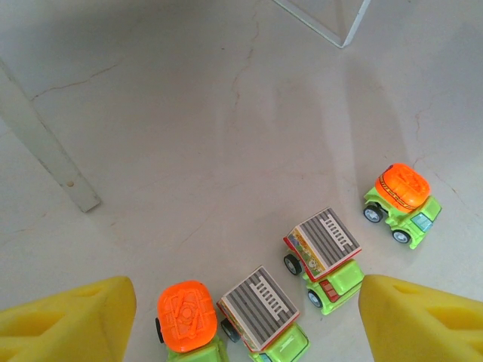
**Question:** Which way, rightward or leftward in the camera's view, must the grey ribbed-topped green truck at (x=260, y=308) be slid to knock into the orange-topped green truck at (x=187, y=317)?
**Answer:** leftward

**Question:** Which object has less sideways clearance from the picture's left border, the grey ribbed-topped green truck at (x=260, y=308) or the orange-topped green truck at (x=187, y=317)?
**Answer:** the orange-topped green truck

